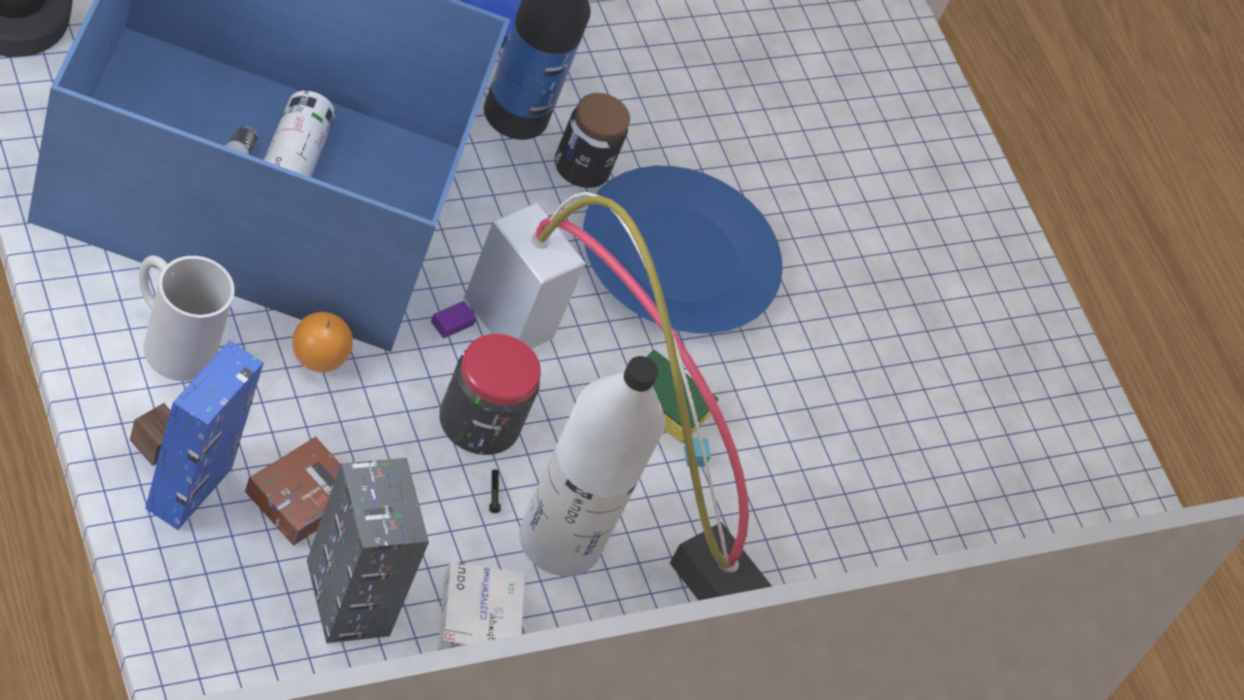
What's the actual width across the jar near (592, 140)?
Options: 0.02 metres | 0.01 metres | 0.06 metres | 0.04 metres
=> 0.06 metres
From the image, estimate how long the jar near (592, 140) really is.
Options: 0.06 metres | 0.11 metres
=> 0.11 metres
How far off is the mug near (185, 314) from whoever took this picture?
Options: 5.70 metres | 2.84 metres | 11.41 metres | 1.42 metres
=> 2.84 metres
